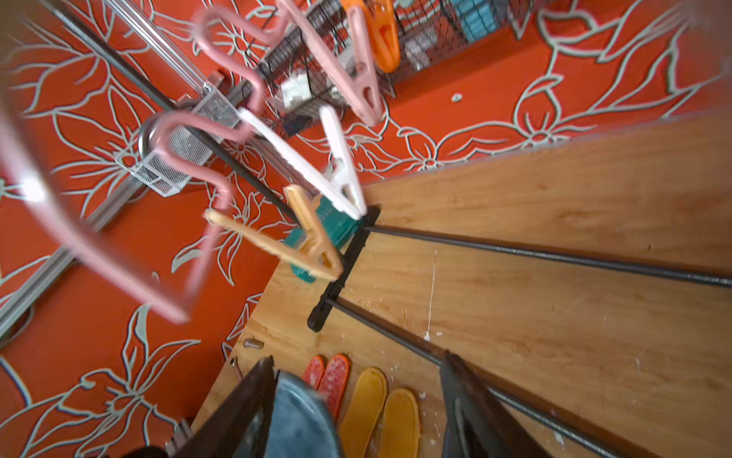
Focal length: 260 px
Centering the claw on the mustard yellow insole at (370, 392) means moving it 2 centimeters to the right and 33 centimeters down.
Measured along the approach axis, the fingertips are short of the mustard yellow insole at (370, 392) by 20 centimeters.
